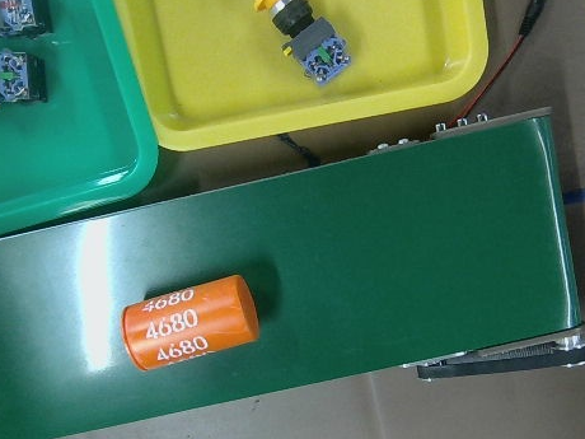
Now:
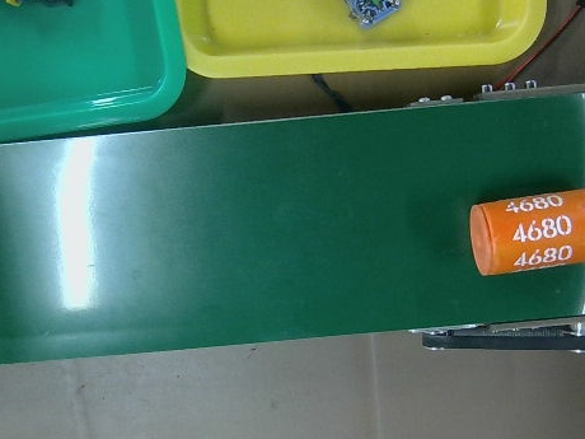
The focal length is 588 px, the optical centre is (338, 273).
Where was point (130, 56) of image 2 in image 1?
[106, 140]
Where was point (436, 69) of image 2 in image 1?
[395, 112]
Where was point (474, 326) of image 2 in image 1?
[464, 353]
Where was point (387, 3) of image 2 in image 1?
[337, 60]
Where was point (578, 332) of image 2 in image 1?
[566, 347]
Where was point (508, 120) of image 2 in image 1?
[464, 154]
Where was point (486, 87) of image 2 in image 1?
[440, 125]
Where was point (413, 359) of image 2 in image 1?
[412, 392]
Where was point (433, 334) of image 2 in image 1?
[426, 365]
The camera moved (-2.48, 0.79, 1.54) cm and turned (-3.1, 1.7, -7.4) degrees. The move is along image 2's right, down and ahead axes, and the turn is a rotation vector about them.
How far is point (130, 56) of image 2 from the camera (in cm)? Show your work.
Match in image 1: (106, 140)
Lens distortion: small
Corrected for the turn = (106, 140) rotated by (3.1, -1.7, 7.4) degrees = (104, 73)
Disparity in x = 104 - 130 = -26 px
Pixels from centre = 104 - 338 = -234 px
Depth = (focal length * move right - pixels from centre * move ahead) / disparity = (588 * (-2.48) - (-234) * 1.54) / (-26) = (-1458.24 - (-360.36)) / (-26) = -1097.88 / (-26) = 42.2 cm
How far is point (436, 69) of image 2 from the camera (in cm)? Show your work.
Match in image 1: (395, 112)
Lens distortion: small
Corrected for the turn = (395, 112) rotated by (3.1, -1.7, 7.4) degrees = (401, 86)
Disparity in x = 401 - 436 = -35 px
Pixels from centre = 401 - 338 = 63 px
Depth = (focal length * move right - pixels from centre * move ahead) / disparity = (588 * (-2.48) - 63 * 1.54) / (-35) = (-1458.24 - 97.02) / (-35) = -1555.26 / (-35) = 44.4 cm
